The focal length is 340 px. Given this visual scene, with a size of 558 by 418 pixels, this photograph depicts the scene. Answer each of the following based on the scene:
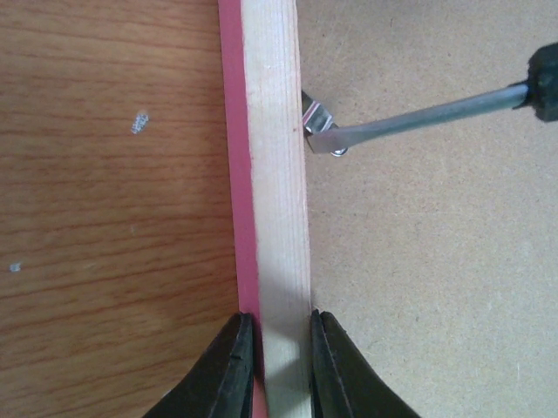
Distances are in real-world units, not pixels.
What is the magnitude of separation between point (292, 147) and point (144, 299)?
0.183 ft

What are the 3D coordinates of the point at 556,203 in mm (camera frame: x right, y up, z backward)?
(116, 3, -139)

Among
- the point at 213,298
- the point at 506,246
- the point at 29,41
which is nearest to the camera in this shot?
the point at 29,41

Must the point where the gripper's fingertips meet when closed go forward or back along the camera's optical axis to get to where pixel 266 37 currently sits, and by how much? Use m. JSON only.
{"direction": "back", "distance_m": 0.018}

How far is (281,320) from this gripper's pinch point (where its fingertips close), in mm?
14

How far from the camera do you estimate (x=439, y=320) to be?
121mm

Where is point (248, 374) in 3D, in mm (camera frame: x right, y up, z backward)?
(-5, -29, -61)

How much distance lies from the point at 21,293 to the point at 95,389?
0.03 metres

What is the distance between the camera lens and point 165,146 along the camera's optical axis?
0.09 m

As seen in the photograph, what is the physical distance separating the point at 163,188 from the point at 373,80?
0.07m

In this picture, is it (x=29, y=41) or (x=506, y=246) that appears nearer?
(x=29, y=41)

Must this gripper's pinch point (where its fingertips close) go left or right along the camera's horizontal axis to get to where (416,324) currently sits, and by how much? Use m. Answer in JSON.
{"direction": "right", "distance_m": 0.047}

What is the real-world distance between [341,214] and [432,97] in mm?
50

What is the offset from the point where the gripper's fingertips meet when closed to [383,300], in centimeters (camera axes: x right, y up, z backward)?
(3.4, 0.5, -1.7)

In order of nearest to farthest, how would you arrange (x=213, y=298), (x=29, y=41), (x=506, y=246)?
(x=29, y=41) < (x=213, y=298) < (x=506, y=246)

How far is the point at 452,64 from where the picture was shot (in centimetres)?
11.5

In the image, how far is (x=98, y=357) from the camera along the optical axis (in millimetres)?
87

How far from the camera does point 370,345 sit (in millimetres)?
112

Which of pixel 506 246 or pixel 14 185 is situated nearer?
pixel 14 185

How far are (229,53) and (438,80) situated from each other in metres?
0.07

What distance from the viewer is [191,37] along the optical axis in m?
0.09

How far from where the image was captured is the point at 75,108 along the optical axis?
0.266 ft

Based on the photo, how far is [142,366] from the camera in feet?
0.30

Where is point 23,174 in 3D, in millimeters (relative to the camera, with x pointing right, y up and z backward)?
(-58, 8, -78)

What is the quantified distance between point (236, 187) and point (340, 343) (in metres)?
0.05

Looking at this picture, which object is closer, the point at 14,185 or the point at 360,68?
the point at 14,185

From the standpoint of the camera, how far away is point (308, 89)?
0.10 m
